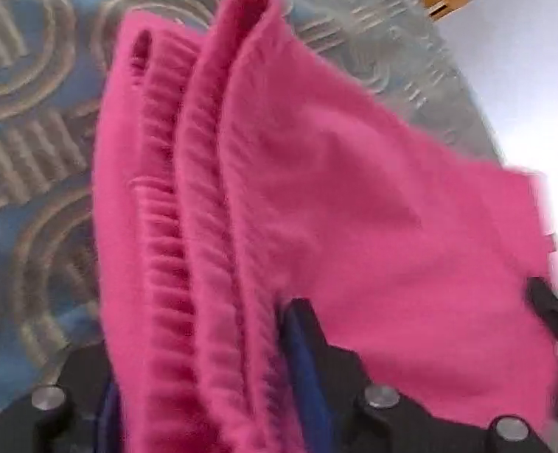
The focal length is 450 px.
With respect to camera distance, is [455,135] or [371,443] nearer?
[371,443]

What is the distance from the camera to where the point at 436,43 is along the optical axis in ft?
1.382

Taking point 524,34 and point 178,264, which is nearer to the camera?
point 178,264

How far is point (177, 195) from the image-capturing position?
0.094m

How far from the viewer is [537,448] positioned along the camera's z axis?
0.065 m

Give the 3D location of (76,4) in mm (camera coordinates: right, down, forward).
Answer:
(-73, -82, 140)

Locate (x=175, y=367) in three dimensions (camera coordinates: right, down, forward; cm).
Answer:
(-1.9, 2.7, 8.1)

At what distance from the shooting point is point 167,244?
9.0cm

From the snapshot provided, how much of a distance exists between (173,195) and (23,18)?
0.310 feet

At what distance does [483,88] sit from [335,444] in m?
1.872

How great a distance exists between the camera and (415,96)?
1.112ft

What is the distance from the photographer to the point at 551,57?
1421 mm

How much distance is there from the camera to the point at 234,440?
0.257ft

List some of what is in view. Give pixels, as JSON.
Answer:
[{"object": "pink pants", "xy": [306, 206]}]

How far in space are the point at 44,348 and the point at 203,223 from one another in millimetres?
62

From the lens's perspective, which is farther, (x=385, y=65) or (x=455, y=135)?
(x=455, y=135)

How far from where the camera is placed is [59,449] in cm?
6.1
